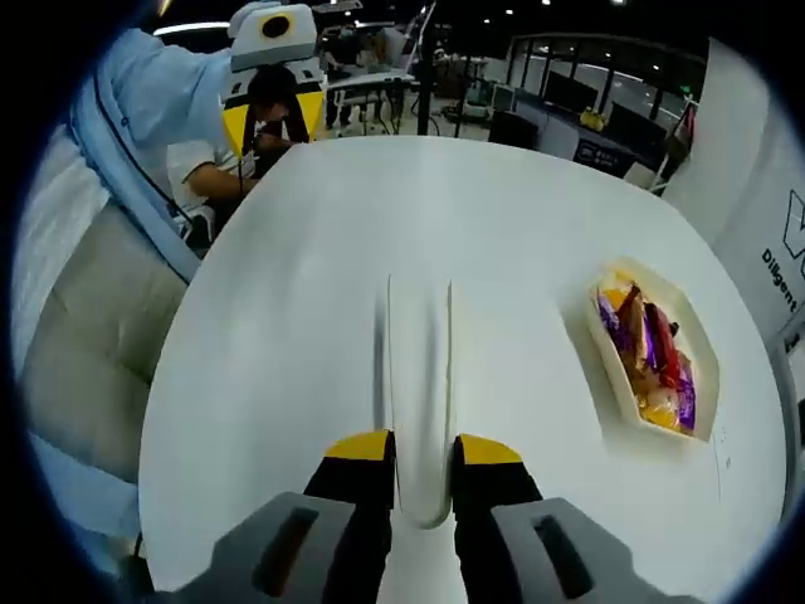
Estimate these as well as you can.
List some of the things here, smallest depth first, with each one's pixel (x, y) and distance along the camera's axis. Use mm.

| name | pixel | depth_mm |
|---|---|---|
| purple wrapped snack | [608, 313] | 166 |
| white desk | [266, 363] | 170 |
| red wrapped snack | [624, 310] | 175 |
| yellow wrapped snack | [615, 297] | 202 |
| black computer monitor | [511, 128] | 2034 |

